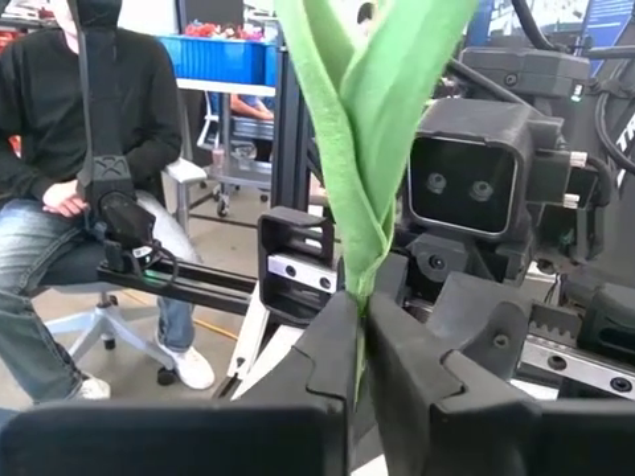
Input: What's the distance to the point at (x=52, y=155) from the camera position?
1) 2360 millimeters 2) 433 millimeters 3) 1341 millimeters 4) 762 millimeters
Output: 3
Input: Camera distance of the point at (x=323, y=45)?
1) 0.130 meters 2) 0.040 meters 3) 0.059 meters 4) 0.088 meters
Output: 4
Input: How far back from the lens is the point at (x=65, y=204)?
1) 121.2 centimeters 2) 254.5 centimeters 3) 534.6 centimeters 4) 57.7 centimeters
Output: 1
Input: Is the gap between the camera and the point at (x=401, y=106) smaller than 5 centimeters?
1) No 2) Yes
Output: 1
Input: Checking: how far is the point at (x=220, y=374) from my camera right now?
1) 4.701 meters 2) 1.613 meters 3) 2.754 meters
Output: 2
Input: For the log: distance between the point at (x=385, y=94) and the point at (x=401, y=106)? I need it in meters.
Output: 0.004 meters
